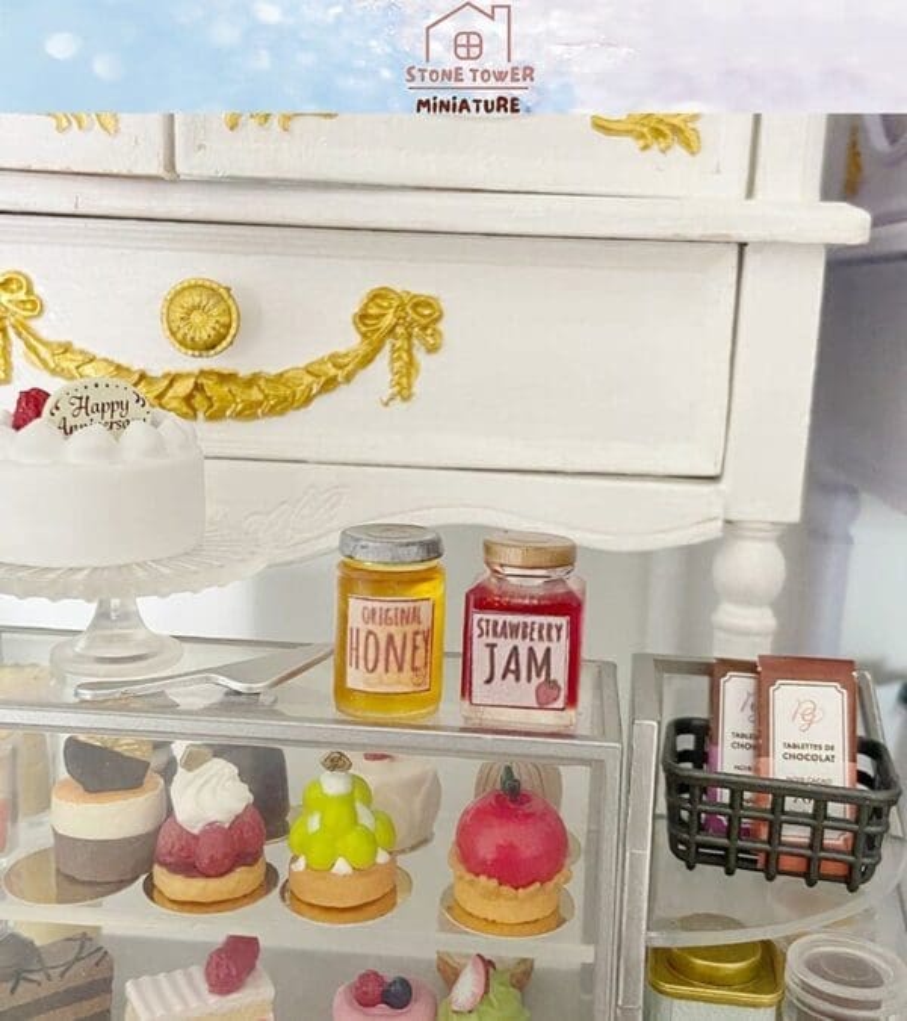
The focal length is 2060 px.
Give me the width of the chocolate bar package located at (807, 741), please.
0.4 inches
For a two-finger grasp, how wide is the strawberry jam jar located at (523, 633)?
0.5 inches
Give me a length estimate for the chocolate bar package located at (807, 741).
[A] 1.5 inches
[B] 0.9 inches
[B] 0.9 inches
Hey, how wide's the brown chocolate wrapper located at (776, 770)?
0.4 inches
